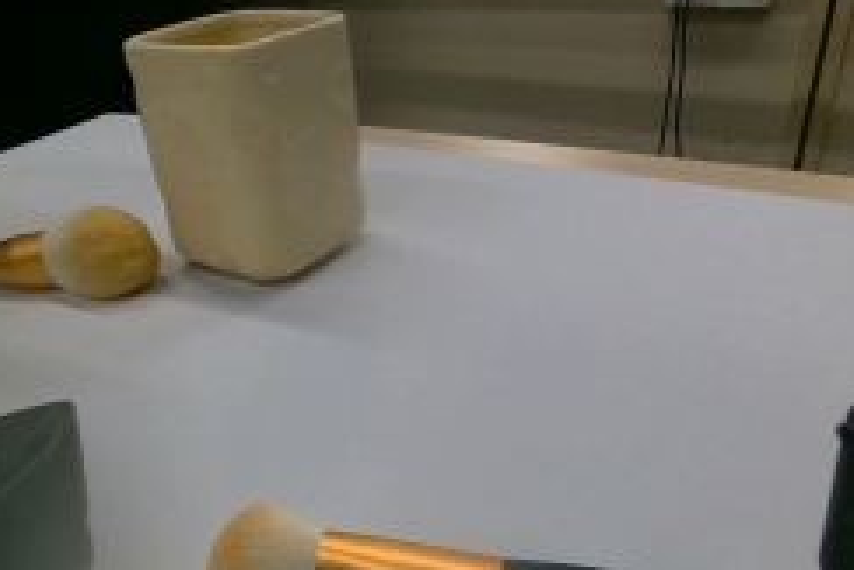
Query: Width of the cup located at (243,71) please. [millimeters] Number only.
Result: 95
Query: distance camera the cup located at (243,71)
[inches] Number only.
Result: 12.0
